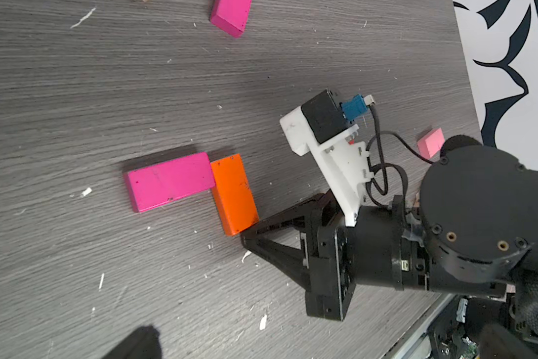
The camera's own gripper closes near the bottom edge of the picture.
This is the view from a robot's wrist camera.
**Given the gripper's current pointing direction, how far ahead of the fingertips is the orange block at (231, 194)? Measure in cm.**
17.4 cm.

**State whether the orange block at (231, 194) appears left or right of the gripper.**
I'd say left.

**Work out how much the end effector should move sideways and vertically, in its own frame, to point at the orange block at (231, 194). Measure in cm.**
Go 6.7 cm left and 6.2 cm down.

